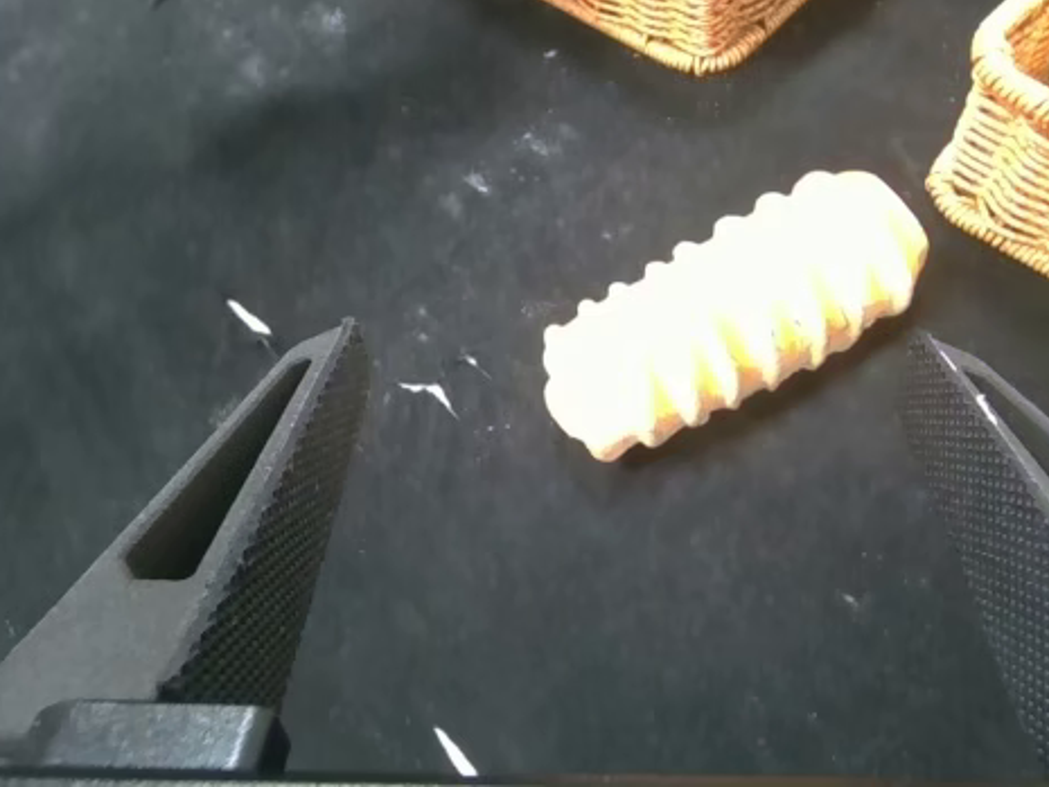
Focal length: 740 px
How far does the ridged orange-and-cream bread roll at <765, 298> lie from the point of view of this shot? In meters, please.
about 0.249 m

